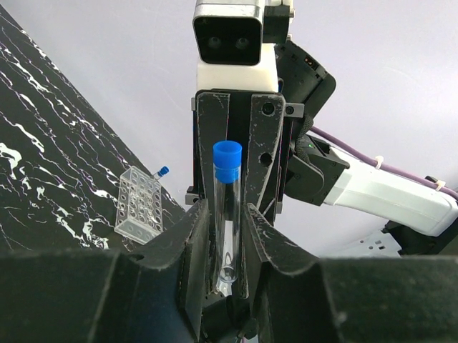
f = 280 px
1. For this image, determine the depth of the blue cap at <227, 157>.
120 mm
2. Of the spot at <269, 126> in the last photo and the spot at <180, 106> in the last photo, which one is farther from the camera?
The spot at <180, 106> in the last photo
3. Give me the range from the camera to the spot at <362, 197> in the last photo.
325 mm
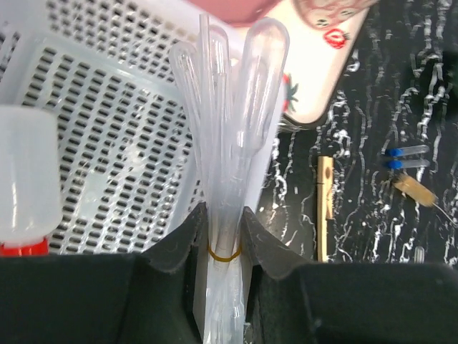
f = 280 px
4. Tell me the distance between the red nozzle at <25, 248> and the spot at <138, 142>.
141 mm
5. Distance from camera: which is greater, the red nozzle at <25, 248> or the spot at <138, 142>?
The spot at <138, 142>
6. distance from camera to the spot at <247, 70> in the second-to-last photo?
192 mm
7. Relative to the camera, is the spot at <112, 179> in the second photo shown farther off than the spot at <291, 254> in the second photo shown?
Yes
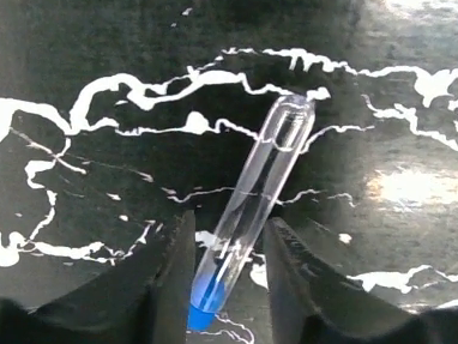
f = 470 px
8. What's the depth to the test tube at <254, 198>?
150 mm
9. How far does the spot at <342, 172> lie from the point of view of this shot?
143 mm
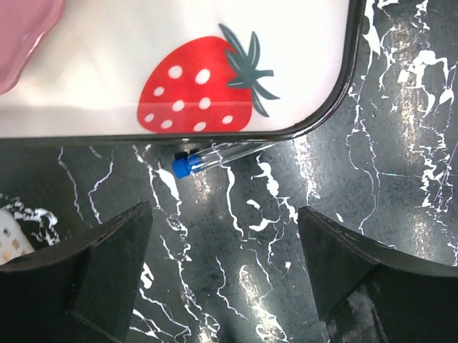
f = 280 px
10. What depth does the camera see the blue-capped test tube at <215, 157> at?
195 mm
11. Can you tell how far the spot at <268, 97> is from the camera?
173 mm
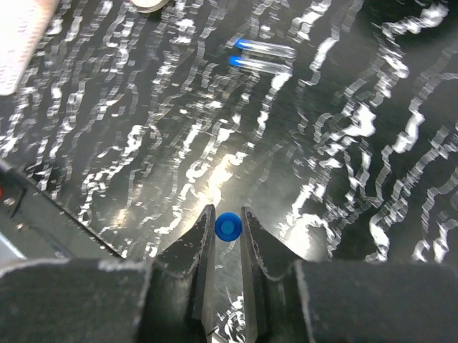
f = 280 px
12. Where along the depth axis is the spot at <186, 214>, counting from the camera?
426 mm
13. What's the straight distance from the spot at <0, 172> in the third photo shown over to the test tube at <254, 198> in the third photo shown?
89 mm
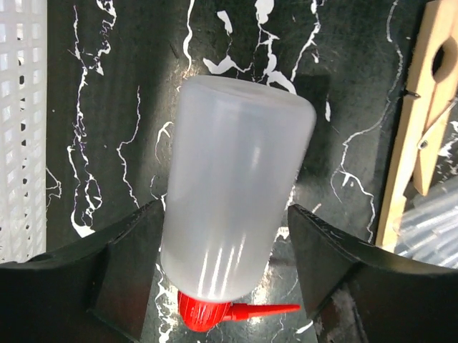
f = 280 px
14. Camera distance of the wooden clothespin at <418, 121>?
132 mm
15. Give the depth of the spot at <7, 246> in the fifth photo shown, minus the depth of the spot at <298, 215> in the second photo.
157 mm
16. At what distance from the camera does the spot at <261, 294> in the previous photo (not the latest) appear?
51 mm
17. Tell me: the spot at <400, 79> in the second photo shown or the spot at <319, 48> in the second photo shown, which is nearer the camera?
The spot at <319, 48> in the second photo shown
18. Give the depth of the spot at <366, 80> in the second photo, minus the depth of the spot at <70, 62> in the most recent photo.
287 mm
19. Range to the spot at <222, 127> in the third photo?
144 mm
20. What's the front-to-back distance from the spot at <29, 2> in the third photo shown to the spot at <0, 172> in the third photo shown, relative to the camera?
23 mm
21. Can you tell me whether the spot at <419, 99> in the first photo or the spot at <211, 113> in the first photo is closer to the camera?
The spot at <211, 113> in the first photo
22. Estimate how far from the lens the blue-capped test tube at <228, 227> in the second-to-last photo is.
125 mm
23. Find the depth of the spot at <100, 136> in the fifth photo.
496 mm
